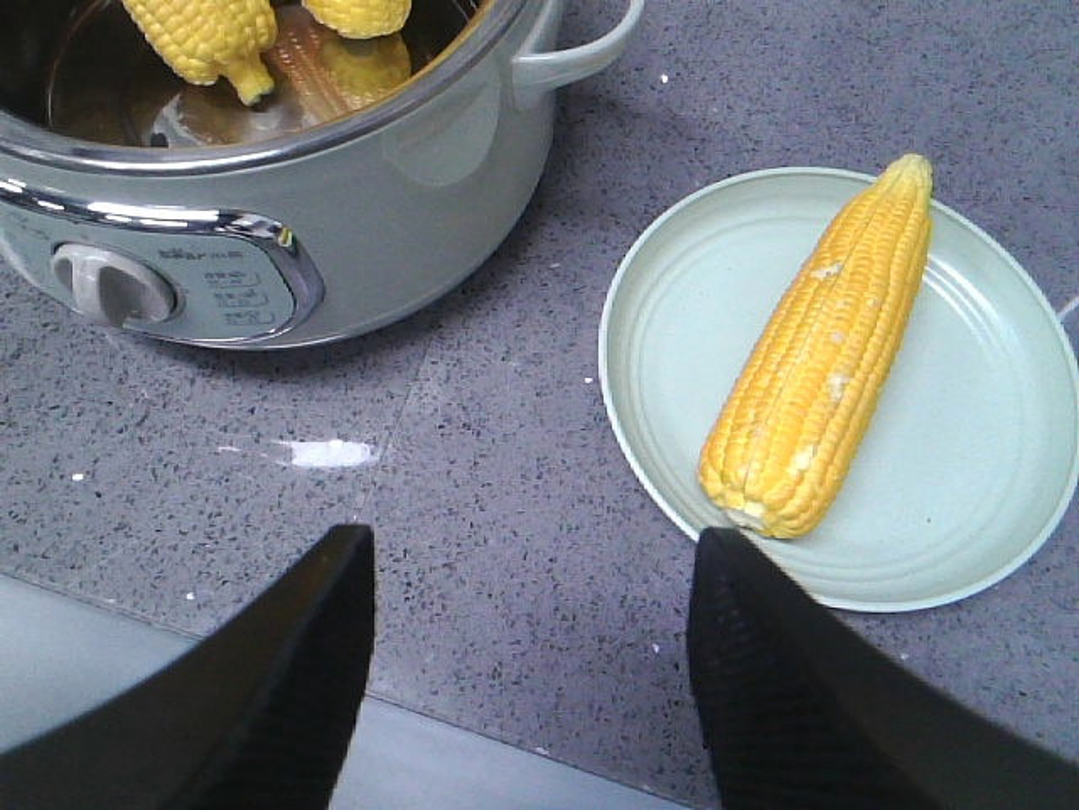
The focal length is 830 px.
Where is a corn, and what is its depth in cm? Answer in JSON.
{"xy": [781, 446], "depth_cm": 31.0}
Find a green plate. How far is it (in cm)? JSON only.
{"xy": [961, 485], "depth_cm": 34.7}
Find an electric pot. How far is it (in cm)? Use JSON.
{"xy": [309, 235], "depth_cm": 28.1}
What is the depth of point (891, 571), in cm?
32.7
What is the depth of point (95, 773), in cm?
6.0
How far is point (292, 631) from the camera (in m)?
0.086
